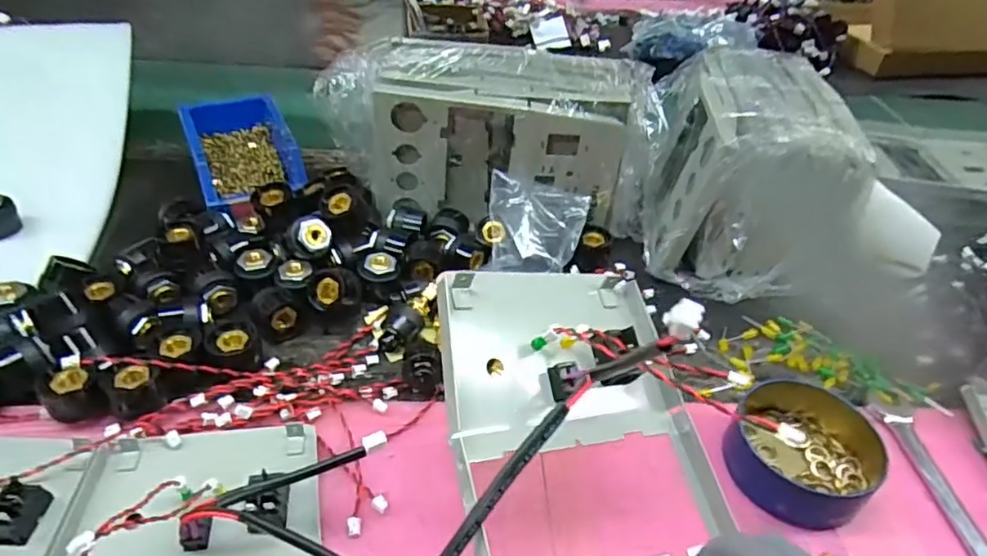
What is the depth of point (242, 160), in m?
0.619
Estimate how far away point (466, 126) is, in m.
0.554
